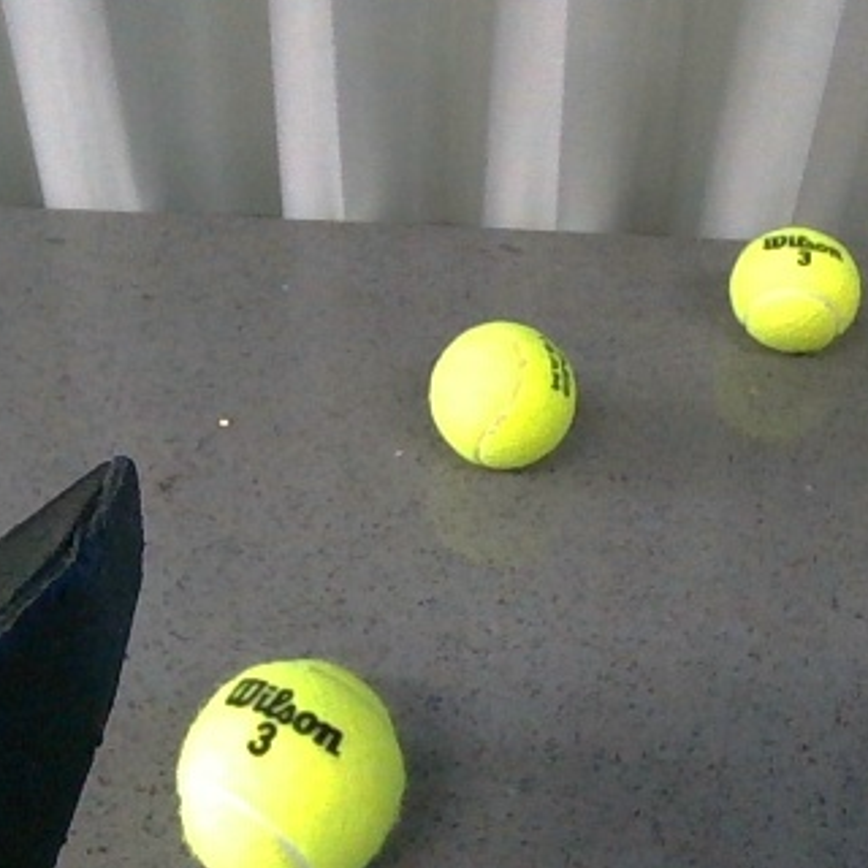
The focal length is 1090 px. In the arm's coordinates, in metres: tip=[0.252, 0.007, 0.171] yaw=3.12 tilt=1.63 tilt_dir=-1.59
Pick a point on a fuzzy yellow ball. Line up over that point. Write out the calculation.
Fuzzy yellow ball: at (291, 782)
Going straight down, the gripper lands: below the picture
Offset right in the picture: about -0.056 m
Offset up in the picture: about 0.126 m
Picture right, in the arm's axes = (cos(yaw), sin(yaw)) = (cos(3.12), sin(3.12)) = (-1.000, 0.022)
Picture up, in the arm's axes = (-sin(yaw), cos(yaw)) = (-0.022, -1.000)
Move = offset right * picture right + offset up * picture up = -0.056 * (-1.000, 0.022) + 0.126 * (-0.022, -1.000) = (0.053, -0.127) m
Goal = tip + move = (0.252, 0.007) + (0.053, -0.127) = (0.305, -0.120) m
Length of the move = sqrt(0.053^2 + (-0.127)^2) = 0.138 m
Lined up to begin with (within 0.02 m)? 0.138 >= 0.02, so no
